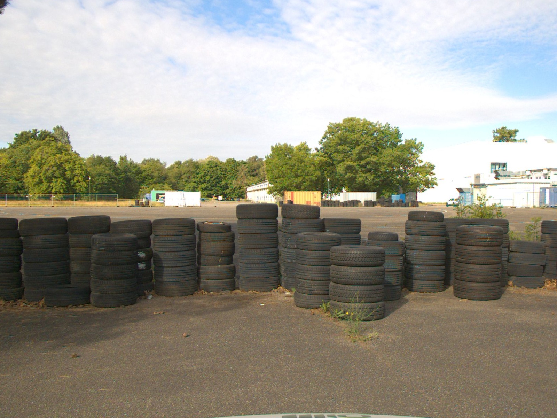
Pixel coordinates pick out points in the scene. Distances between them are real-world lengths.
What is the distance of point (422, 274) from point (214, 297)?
3204 millimetres

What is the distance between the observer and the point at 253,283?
8.70m

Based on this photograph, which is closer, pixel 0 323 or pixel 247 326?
pixel 247 326

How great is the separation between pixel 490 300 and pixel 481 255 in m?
0.65

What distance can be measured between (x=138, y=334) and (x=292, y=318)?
1883 millimetres

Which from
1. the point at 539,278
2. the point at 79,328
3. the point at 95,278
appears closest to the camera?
the point at 79,328

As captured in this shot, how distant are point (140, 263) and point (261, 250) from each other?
1824mm

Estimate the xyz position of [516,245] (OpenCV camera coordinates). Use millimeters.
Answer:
(4121, 601, 9612)

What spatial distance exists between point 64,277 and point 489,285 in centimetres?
618

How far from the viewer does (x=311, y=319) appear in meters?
6.74

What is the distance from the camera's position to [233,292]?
28.7 feet

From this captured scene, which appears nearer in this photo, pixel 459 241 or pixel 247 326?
pixel 247 326

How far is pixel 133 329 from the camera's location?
20.9ft

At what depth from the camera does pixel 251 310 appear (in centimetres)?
733

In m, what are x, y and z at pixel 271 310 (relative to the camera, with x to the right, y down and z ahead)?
(-0.09, 1.25, 7.34)

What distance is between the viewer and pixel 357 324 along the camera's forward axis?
19.2 feet

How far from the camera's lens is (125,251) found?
7.71 m

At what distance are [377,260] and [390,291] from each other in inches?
59.4

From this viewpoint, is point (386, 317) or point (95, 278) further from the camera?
point (95, 278)

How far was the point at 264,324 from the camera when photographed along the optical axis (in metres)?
6.56

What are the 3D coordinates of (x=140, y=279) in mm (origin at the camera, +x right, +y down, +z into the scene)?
(-2043, 999, 8395)

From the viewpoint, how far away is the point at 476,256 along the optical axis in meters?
8.09

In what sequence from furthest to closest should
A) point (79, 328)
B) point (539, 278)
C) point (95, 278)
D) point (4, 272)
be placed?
point (539, 278), point (4, 272), point (95, 278), point (79, 328)
